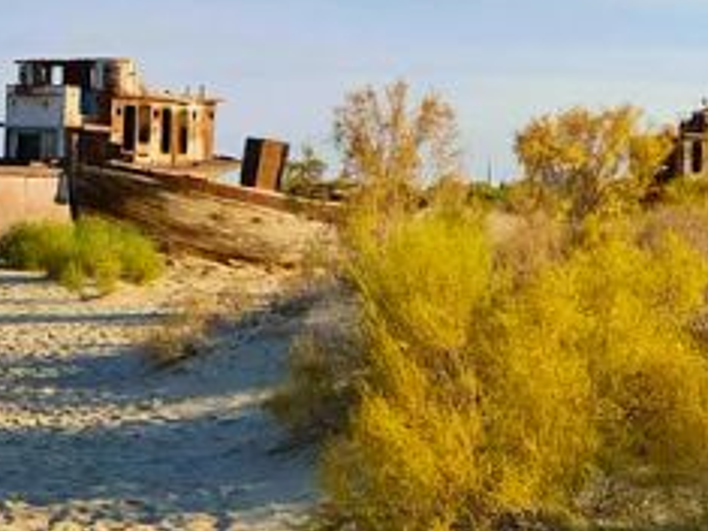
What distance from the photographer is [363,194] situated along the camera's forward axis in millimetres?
19459

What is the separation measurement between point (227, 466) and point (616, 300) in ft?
11.2

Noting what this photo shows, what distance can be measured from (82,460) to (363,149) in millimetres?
10530

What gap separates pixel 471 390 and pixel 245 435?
167 inches

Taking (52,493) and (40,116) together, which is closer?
(52,493)

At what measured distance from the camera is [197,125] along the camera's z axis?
103 feet

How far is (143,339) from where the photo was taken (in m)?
15.0

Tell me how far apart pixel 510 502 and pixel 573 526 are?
0.32m

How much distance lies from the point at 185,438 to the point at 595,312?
4.27 meters

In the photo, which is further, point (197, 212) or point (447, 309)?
point (197, 212)

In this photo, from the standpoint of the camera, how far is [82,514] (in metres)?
8.40

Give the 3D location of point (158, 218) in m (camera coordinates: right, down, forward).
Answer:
(-3.17, -0.76, 23.89)

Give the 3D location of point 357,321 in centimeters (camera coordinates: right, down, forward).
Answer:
(1, 37, 999)

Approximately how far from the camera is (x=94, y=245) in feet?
72.8

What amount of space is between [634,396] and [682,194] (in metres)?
19.3

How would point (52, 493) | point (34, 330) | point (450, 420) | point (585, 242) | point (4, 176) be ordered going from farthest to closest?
point (4, 176)
point (34, 330)
point (585, 242)
point (52, 493)
point (450, 420)

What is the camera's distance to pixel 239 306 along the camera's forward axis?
1576 centimetres

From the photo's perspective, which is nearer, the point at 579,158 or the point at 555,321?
the point at 555,321

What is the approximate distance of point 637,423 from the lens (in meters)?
6.67

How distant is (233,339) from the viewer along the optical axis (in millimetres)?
14439

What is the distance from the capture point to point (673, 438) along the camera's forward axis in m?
6.48

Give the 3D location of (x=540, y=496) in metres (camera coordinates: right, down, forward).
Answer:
(0.74, 0.93, 6.23)

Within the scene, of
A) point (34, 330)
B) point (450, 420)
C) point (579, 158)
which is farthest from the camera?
point (579, 158)
